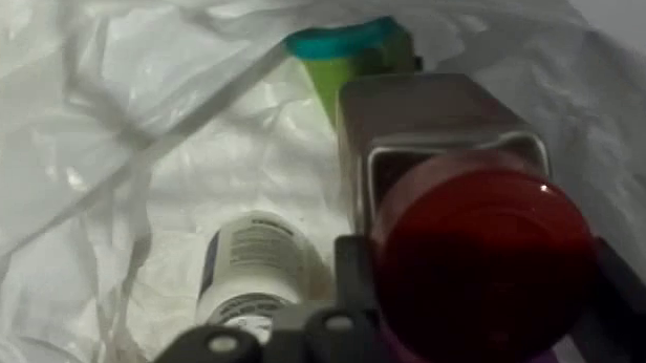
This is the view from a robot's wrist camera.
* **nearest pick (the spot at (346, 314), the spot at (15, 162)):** spot at (346, 314)
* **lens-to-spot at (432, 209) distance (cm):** 14
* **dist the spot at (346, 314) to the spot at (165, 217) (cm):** 23
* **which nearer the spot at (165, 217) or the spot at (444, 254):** spot at (444, 254)
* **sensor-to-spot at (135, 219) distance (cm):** 33
